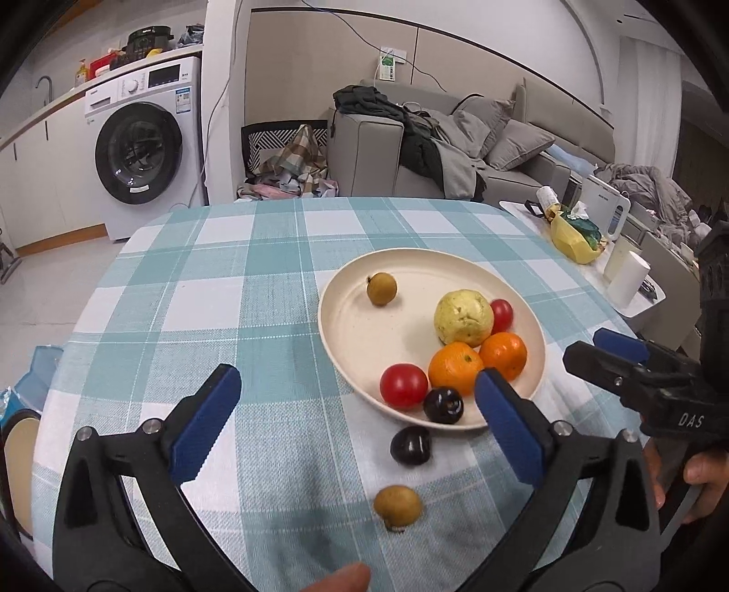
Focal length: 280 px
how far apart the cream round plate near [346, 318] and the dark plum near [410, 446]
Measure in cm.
approximately 14.7 centimeters
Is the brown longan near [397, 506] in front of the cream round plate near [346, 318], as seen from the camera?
yes
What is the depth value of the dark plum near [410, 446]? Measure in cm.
approximately 17.0 centimeters
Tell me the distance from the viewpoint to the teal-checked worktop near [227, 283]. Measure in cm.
approximately 32.0 centimeters
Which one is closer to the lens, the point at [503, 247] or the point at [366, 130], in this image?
the point at [503, 247]
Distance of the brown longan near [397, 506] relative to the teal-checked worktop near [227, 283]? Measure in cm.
approximately 29.8 centimeters
